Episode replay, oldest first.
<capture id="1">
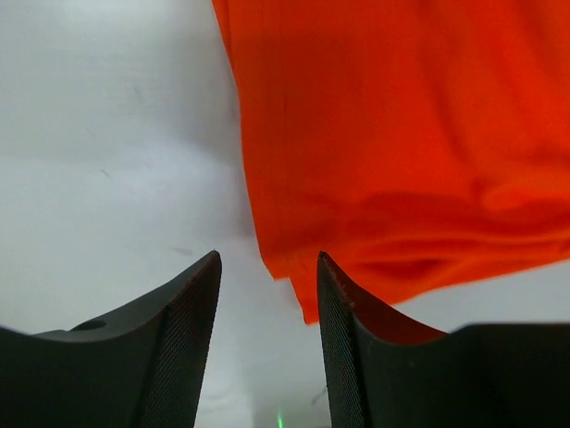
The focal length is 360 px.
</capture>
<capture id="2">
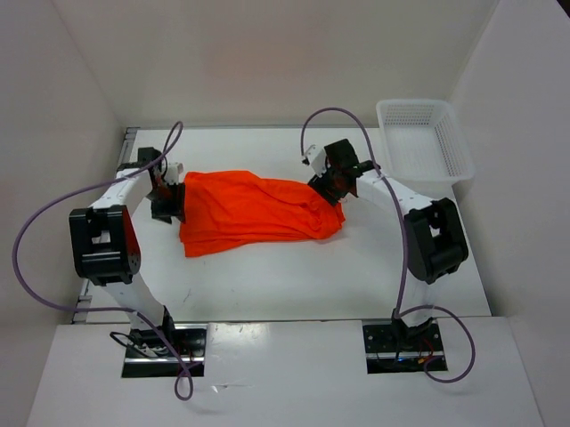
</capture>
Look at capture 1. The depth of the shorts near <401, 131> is 6.5 inches.
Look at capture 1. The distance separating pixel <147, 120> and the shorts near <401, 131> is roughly 4.4 inches.
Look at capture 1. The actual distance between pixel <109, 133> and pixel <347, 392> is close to 5.6 inches.
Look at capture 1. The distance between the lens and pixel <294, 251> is 8.1 inches.
